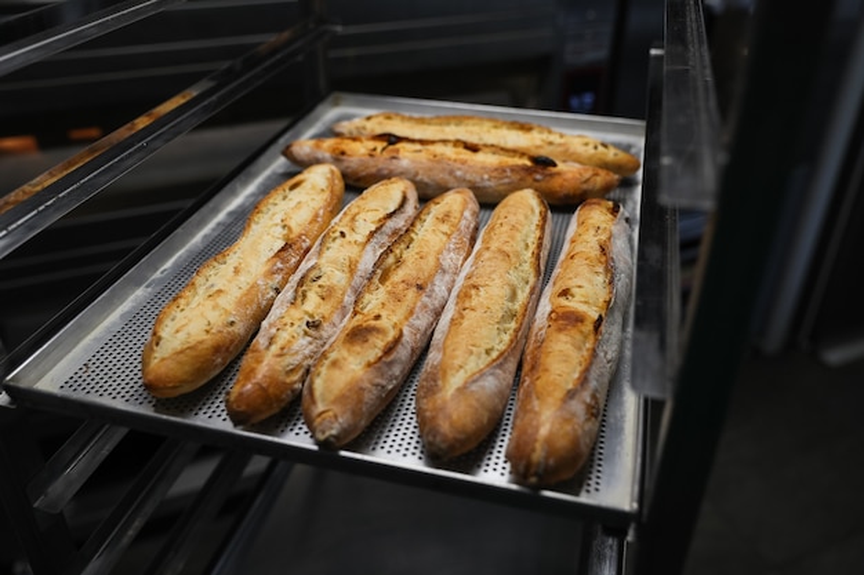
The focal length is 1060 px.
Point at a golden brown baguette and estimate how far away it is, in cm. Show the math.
Pixel: (453, 167)
Edges: (285, 150), (616, 184)
Apparent size = sqrt((616 - 285)^2 + (184 - 150)^2) = 333 px
Actual size: about 36.5 cm
Depth = focal length * actual size / apparent size = 1060 * 36.5 / 333 = 116.2 cm
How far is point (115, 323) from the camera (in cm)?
99.1
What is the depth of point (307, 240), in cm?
106.4
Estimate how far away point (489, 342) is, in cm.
91.7
